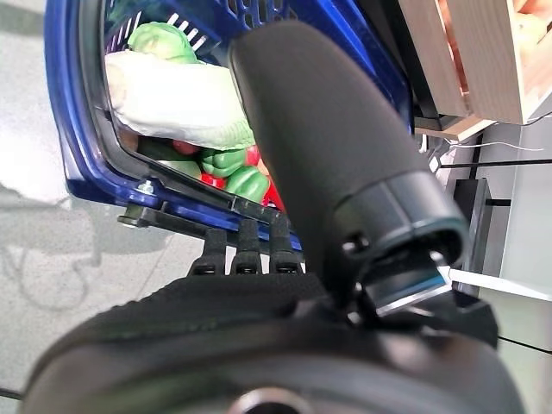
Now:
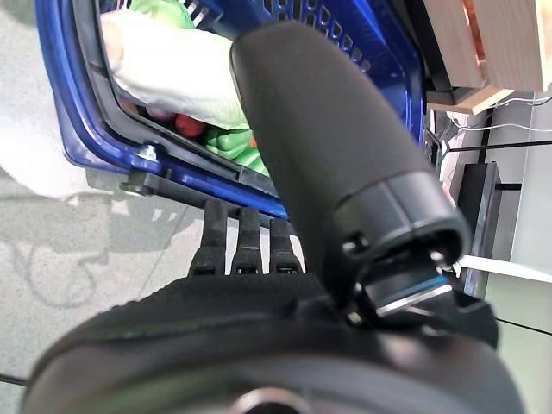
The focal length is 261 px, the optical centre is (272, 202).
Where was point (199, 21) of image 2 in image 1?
[198, 46]
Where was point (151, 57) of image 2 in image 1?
[150, 92]
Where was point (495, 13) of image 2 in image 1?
[477, 51]
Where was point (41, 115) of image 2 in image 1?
[41, 131]
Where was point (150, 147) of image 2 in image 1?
[147, 182]
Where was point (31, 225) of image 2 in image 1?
[26, 238]
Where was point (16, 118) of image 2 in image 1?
[16, 134]
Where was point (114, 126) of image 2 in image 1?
[113, 162]
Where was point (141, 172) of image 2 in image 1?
[139, 206]
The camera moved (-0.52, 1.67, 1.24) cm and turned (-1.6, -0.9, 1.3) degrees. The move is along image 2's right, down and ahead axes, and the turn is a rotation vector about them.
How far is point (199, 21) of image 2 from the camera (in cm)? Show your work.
Match in image 1: (198, 46)
Lens distortion: small
With the camera's turn undone = (198, 46) rotated by (1.6, 0.9, -1.3) degrees = (198, 38)
Disparity in y = 38 - 21 = 17 px
Pixels from centre = 38 - 202 = -164 px
Depth = (focal length × move down - pixels from centre × move ahead) / disparity = (261 × 1.67 - (-164) × 1.24) / 17 = (435.87 - (-203.36)) / 17 = 639.23 / 17 = 37.6 cm
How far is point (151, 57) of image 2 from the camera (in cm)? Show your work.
Match in image 1: (150, 92)
Lens distortion: small
With the camera's turn undone = (150, 92) rotated by (1.6, 0.9, -1.3) degrees = (151, 87)
Disparity in y = 87 - 57 = 30 px
Pixels from centre = 87 - 202 = -115 px
Depth = (focal length × move down - pixels from centre × move ahead) / disparity = (261 × 1.67 - (-115) × 1.24) / 30 = (435.87 - (-142.6)) / 30 = 578.47 / 30 = 19.3 cm
